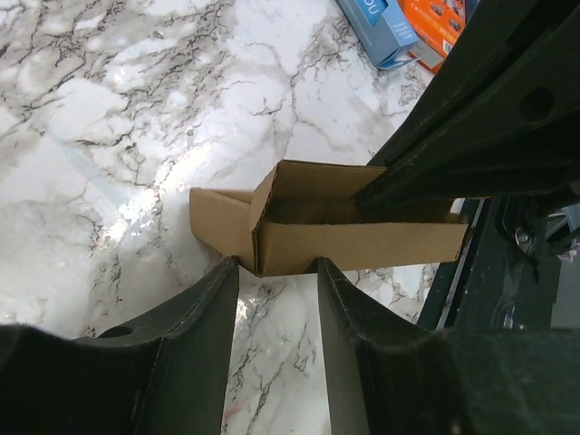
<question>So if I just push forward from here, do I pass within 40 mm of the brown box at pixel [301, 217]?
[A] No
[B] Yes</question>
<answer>B</answer>
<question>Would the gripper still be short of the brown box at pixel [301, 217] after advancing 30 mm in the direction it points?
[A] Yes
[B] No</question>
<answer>B</answer>
